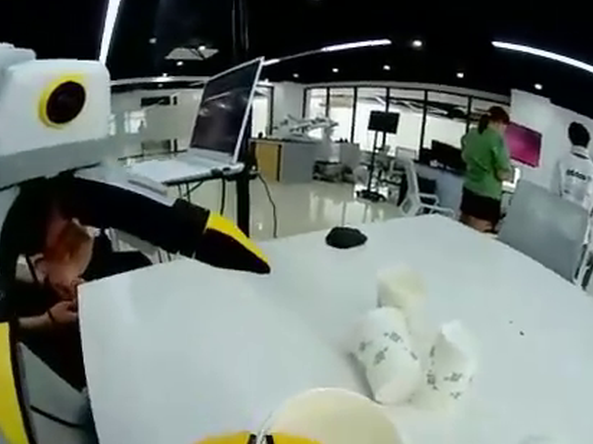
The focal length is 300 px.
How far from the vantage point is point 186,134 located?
17.830 ft

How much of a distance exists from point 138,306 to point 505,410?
519 mm

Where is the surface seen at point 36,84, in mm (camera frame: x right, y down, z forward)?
(-112, -74, 90)

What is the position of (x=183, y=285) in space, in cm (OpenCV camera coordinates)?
(-18.0, 9.8, 45.2)

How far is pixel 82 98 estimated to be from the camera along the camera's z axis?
0.379 feet

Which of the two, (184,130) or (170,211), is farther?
(184,130)

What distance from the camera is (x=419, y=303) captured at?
33.8 centimetres

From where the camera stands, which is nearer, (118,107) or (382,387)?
(382,387)

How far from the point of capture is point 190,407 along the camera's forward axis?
235mm

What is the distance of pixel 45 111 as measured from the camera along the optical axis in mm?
99

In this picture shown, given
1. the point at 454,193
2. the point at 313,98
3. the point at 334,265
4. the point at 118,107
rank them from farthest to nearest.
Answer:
the point at 313,98 > the point at 118,107 > the point at 454,193 > the point at 334,265

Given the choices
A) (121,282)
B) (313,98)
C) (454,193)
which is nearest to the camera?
(121,282)

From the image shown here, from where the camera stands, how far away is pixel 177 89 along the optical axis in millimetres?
5235

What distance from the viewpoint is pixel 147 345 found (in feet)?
1.010

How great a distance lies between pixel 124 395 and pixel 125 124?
19.709 feet

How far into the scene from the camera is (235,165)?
24.00 inches

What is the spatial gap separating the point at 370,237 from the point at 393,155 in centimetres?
478.0

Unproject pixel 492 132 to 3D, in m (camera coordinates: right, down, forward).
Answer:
(1.439, -0.737, 1.829)

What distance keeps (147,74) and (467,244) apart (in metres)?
6.099

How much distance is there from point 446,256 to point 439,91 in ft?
17.708

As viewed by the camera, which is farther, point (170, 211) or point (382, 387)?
point (382, 387)

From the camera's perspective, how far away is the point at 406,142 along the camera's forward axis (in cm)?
531.9

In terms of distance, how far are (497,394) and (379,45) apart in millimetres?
4733
